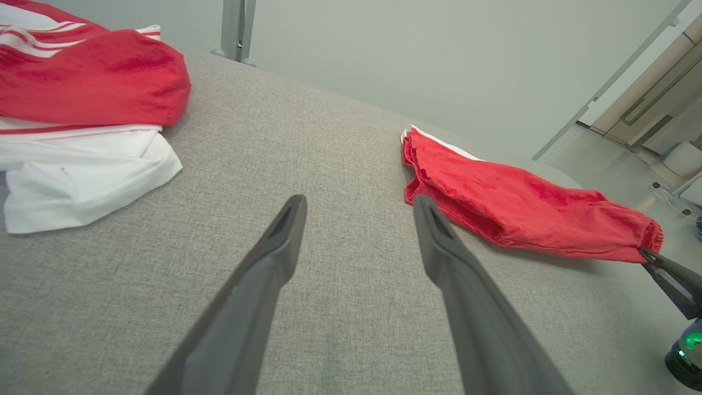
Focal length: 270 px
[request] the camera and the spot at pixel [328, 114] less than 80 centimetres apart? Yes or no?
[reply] yes
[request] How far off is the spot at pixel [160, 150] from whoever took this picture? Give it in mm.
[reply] 176 millimetres
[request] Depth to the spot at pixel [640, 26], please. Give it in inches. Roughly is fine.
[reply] 23 inches
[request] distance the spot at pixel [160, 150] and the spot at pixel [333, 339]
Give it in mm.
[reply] 165 millimetres
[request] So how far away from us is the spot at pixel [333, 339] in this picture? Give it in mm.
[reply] 157 millimetres
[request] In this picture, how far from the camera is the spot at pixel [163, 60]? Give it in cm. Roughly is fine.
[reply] 19 centimetres
